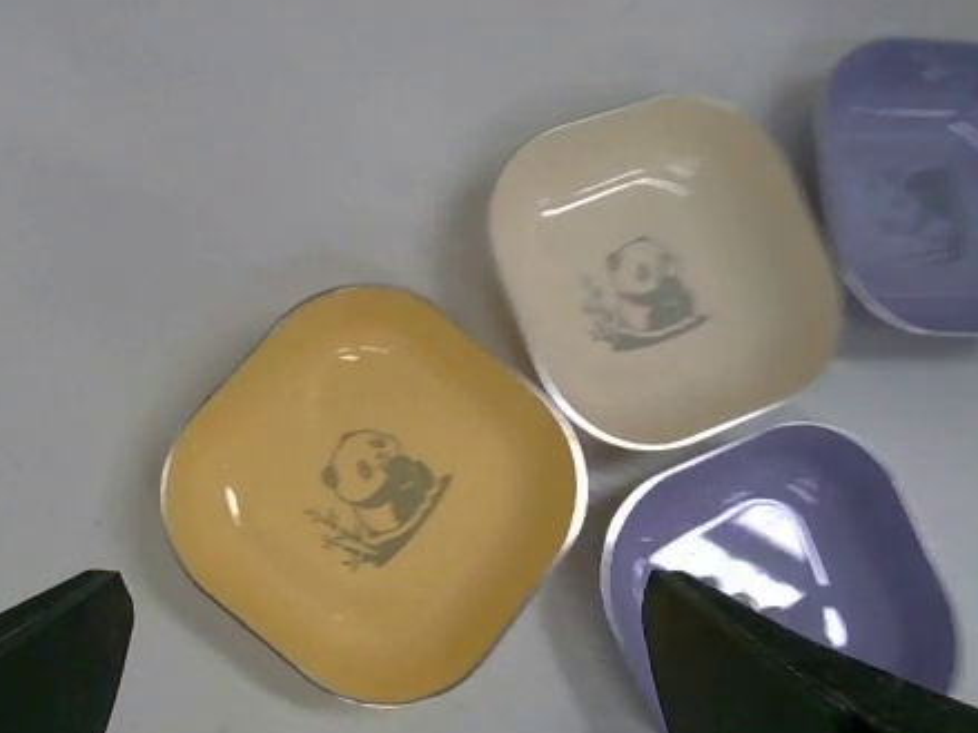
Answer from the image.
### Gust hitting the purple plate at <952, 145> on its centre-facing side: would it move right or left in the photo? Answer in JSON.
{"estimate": "right"}

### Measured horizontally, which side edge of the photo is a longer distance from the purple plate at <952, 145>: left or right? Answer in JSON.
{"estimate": "left"}

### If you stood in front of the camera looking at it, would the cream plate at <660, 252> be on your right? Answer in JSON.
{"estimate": "no"}

